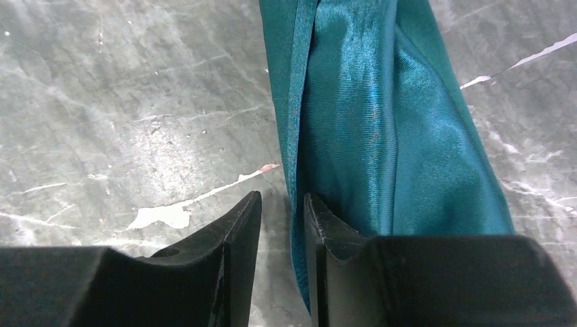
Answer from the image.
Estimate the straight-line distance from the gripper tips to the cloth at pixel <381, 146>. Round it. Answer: Measured from the fingertips, the cloth at pixel <381, 146> is 6 centimeters away.
